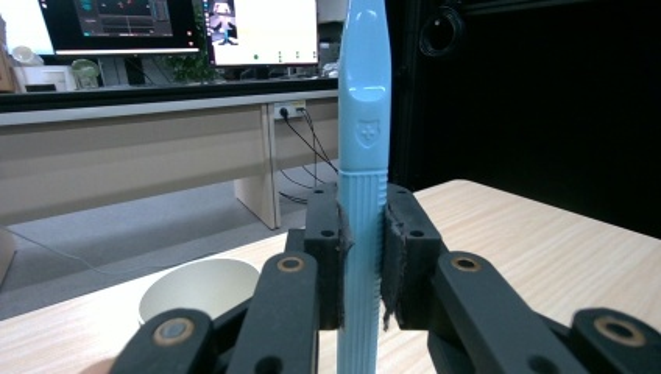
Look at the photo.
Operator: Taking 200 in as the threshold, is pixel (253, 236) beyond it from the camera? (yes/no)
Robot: no
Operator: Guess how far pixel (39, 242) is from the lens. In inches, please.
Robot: Along the camera's viewing axis, pixel (39, 242) is 69 in out.
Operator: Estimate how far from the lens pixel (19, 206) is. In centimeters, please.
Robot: In camera coordinates, pixel (19, 206) has a depth of 123 cm.
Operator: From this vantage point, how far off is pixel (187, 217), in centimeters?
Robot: Pixel (187, 217) is at a depth of 204 cm.
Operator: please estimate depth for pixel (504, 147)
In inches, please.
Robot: From the lens, pixel (504, 147) is about 47 in away.
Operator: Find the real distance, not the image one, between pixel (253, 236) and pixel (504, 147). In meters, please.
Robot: The segment joining pixel (253, 236) and pixel (504, 147) has a length of 1.27 m.
